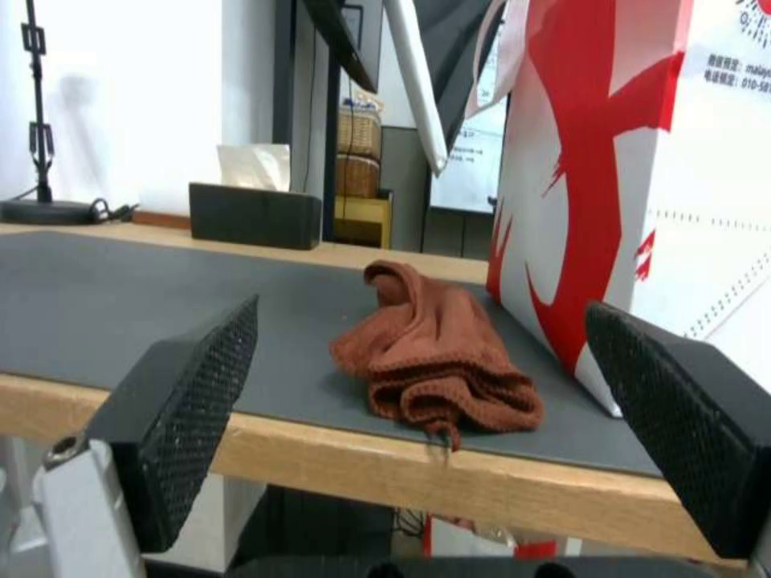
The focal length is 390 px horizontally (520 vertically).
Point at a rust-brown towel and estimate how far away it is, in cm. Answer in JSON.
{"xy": [430, 354], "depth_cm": 26.5}
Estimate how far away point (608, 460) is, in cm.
26.2
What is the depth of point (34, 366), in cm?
29.6
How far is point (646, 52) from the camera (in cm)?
26.6
